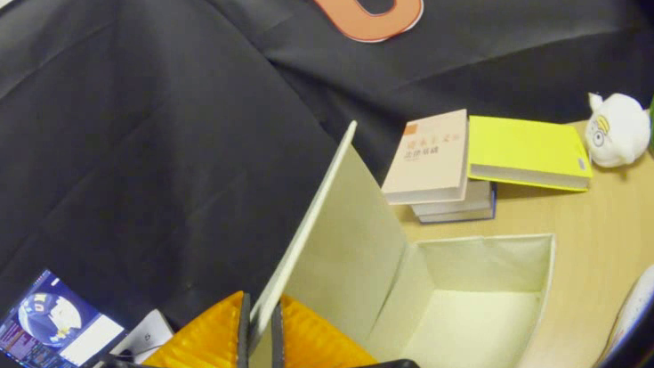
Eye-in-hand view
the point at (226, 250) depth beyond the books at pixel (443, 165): 0.356 m
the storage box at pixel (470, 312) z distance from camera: 0.387 m
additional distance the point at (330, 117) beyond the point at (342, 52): 0.230 m
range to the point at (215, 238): 0.876 m
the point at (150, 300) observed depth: 0.744 m
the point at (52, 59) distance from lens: 0.503 m
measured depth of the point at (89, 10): 0.549 m
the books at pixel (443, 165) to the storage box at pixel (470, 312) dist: 0.319 m
